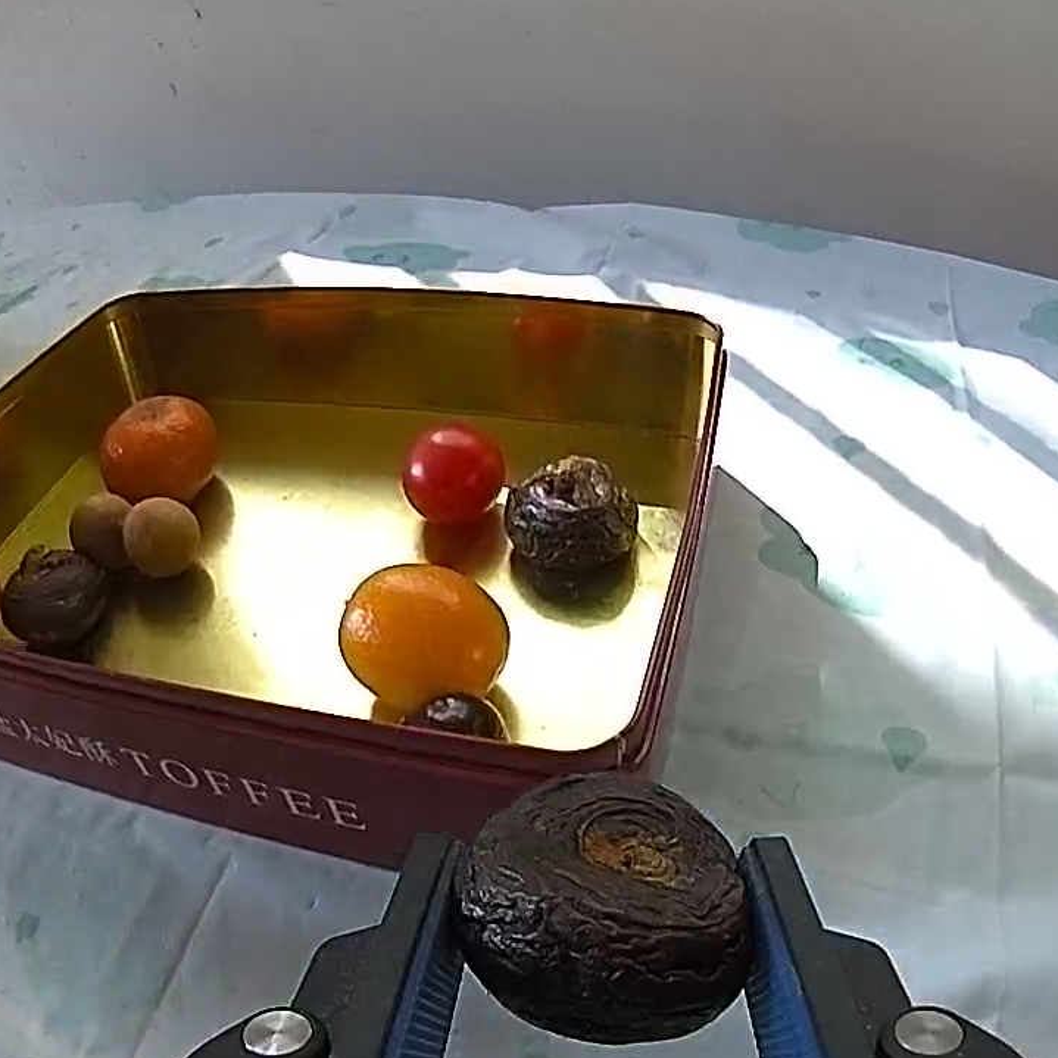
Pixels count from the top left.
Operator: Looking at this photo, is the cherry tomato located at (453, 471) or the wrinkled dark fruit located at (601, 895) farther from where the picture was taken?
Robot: The cherry tomato
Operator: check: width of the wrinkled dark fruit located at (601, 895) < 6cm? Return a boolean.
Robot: True
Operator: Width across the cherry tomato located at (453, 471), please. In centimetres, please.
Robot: 3.0cm
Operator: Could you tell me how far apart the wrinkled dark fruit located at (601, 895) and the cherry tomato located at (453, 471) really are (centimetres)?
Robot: 17.9cm
